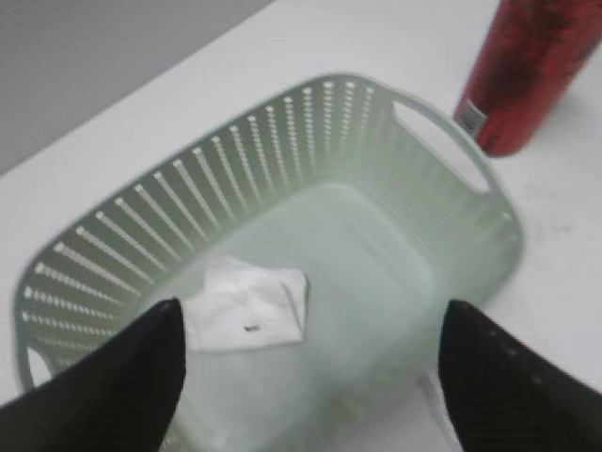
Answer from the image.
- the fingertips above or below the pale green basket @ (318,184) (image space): below
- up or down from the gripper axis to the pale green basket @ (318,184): down
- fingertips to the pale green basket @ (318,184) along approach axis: 207 mm
